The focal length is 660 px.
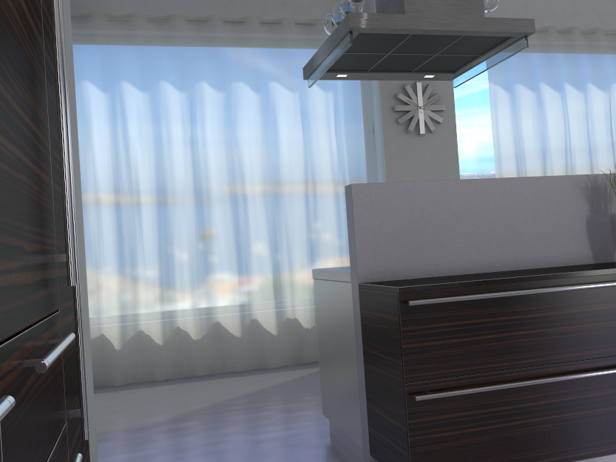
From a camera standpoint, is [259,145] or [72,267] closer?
[72,267]

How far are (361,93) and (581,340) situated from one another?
3875 millimetres

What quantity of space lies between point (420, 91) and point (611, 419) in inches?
158

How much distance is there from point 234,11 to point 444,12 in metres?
3.20

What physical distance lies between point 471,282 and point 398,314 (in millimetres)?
323

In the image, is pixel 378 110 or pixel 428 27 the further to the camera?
pixel 378 110

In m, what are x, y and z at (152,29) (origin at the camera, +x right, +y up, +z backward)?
(-1.33, 1.72, -5.68)

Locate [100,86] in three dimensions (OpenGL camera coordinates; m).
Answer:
(-1.72, 1.20, -5.51)

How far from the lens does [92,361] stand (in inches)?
214

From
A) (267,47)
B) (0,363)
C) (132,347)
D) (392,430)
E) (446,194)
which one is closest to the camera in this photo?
(0,363)

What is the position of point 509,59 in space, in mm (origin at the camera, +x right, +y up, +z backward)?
(1995, 1701, -6466)

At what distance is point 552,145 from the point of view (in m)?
6.60

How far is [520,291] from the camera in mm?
2533

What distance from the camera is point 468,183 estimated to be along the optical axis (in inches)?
121

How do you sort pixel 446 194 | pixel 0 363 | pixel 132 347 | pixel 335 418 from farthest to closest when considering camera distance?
1. pixel 132 347
2. pixel 335 418
3. pixel 446 194
4. pixel 0 363

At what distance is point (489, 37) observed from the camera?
3338 mm

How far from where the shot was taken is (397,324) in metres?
2.49

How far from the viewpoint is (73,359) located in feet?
6.68

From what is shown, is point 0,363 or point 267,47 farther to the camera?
point 267,47

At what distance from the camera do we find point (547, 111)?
661 cm

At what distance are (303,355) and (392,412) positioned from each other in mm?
3281

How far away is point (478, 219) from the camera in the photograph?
3.08 metres

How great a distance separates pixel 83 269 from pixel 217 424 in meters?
1.33
